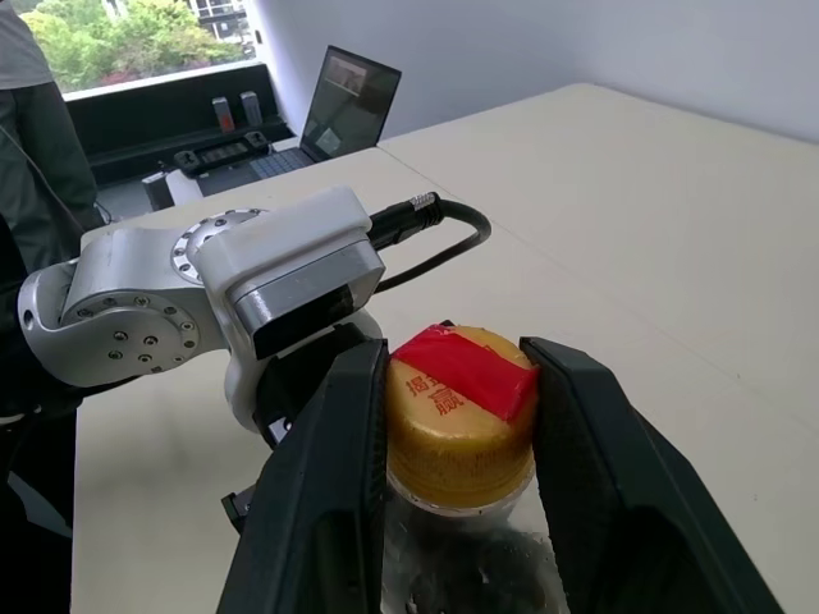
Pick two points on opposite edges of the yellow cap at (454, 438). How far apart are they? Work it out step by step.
True span ≈ 2.0 cm
Endpoints: (440, 506), (464, 398)
Span in pixels = √((464 - 440)² + (506 - 398)²) = 111 px
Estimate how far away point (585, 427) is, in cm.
6.8
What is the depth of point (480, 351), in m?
0.09
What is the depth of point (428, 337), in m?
0.10
